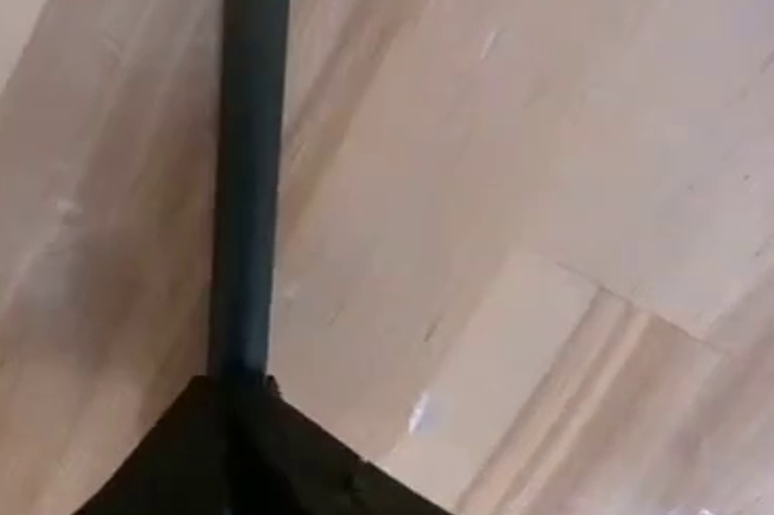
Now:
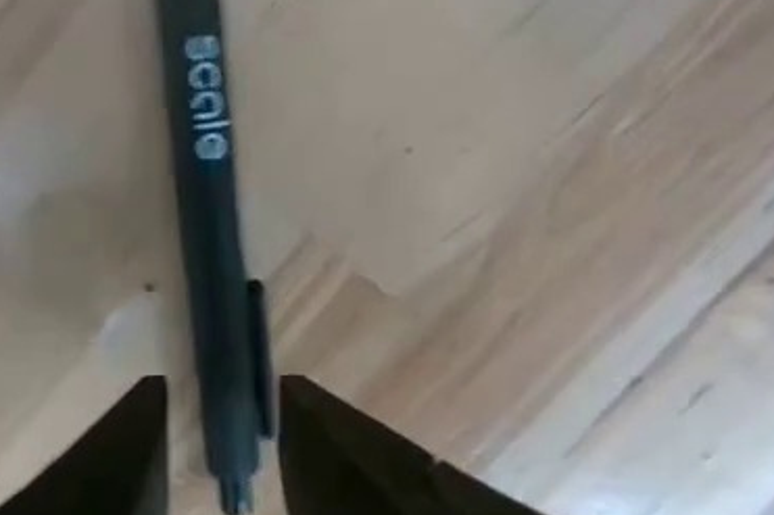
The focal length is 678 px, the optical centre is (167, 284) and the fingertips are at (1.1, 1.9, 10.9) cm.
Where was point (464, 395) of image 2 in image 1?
out of view
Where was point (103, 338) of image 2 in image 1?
[414, 421]
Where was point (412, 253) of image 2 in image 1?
[721, 283]
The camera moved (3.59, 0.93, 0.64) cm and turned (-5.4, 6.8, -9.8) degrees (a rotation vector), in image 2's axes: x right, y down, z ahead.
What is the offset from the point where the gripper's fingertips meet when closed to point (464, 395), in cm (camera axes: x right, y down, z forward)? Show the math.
Match in image 1: out of view, so can't triangulate
Estimated depth ≈ 12.8 cm
Right of the camera = (x - centre x) × depth / focal length = (464 - 167) × 12.8 / 678 = 5.6 cm
Down from the camera = (y - centre y) × depth / focal length = (395 - 284) × 12.8 / 678 = 2.1 cm
Offset = (right, down, depth) - fingertips = (5.6, 2.1, 12.8) - (1.1, 1.9, 10.9) = (4.5, 0.2, 1.9) cm
If I closed now, would that point be between the fingertips? no
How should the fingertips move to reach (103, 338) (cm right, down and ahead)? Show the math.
Match in image 1: (414, 421)
Lens distortion: small
With the camera's turn undone = (414, 421) rotated by (5.4, -6.8, 9.8) degrees = (303, 384)
Disparity in x = 303 - 103 = 200 px
Pixels from centre = 303 - 167 = 136 px
Depth = (focal length × move right - pixels from centre × move ahead) / disparity = (678 × 3.59 - 136 × 0.64) / 200 = (2434.02 - 87.04) / 200 = 2346.98 / 200 = 11.7 cm
Right of the camera = (x - centre x) × depth / focal length = (103 - 167) × 11.7 / 678 = -1.1 cm
Down from the camera = (y - centre y) × depth / focal length = (338 - 284) × 11.7 / 678 = 0.9 cm
Offset = (right, down, depth) - fingertips = (-1.1, 0.9, 11.7) - (1.1, 1.9, 10.9) = (-2.2, -1.0, 0.8) cm
If I closed now, would that point be between the fingertips? maybe
